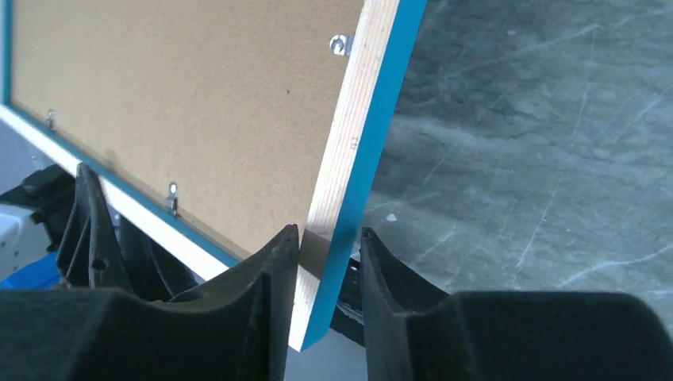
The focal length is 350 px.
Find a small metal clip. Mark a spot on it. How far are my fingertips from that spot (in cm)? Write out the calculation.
Where the fingertips would meet: pixel (329, 232), depth ≈ 14.9 cm
Small metal clip: pixel (171, 200), depth ≈ 20.9 cm
Ahead = object depth - fingertip depth = 20.9 - 14.9 = 6.0 cm
Right of the fingertips ≈ -9.8 cm
Down from the fingertips ≈ -1.2 cm
Distance = √(ahead² + right² + down²) = √(6.0² + (-9.8)² + (-1.2)²) = 11.6 cm
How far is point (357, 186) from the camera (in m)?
0.136
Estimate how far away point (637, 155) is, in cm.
22.3
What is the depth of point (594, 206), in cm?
24.7
